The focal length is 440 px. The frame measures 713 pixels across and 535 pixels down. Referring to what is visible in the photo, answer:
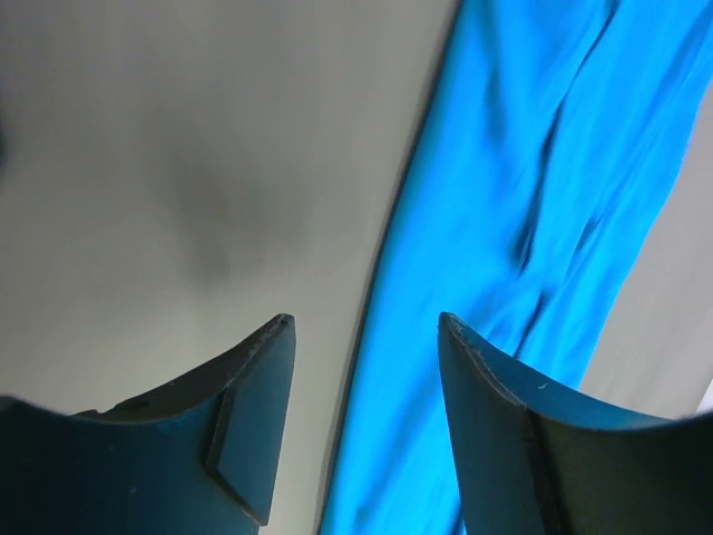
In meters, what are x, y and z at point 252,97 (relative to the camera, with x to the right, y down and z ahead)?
(-0.037, -0.057, 0.145)

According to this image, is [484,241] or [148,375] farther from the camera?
[484,241]

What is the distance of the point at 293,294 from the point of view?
182 millimetres

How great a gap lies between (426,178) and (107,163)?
4.77 inches

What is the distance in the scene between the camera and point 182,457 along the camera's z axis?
0.201ft

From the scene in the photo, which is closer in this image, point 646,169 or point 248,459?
point 248,459

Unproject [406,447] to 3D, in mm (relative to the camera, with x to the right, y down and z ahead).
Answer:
(26, 108, 260)

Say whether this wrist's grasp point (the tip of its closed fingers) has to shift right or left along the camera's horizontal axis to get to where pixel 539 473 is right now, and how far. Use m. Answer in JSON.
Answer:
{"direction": "right", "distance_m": 0.024}

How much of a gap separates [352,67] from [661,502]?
0.513ft

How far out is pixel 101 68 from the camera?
12.1cm

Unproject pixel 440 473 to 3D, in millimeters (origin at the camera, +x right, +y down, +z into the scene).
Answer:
(54, 140, 296)

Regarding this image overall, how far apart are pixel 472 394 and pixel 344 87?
118 millimetres

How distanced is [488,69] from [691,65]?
176 mm

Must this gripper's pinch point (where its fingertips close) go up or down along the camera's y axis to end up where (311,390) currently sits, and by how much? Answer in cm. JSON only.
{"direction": "down", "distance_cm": 4.0}

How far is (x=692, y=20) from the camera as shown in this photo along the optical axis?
9.92 inches

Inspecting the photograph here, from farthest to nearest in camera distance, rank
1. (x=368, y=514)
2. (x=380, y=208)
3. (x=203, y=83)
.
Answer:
1. (x=368, y=514)
2. (x=380, y=208)
3. (x=203, y=83)

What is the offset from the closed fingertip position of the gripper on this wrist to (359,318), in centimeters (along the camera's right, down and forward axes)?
(-0.2, 0.5, 5.8)

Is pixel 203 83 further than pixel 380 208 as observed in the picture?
No

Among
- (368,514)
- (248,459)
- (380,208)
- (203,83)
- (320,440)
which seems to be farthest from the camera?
(368,514)

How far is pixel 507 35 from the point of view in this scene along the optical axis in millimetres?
183

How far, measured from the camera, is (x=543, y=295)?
276 millimetres

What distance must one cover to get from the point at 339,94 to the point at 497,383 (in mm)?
120

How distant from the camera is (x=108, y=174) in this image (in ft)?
0.428

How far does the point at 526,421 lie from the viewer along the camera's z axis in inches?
2.62

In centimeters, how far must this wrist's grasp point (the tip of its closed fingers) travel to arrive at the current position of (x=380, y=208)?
6.1

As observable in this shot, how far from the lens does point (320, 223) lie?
177 mm
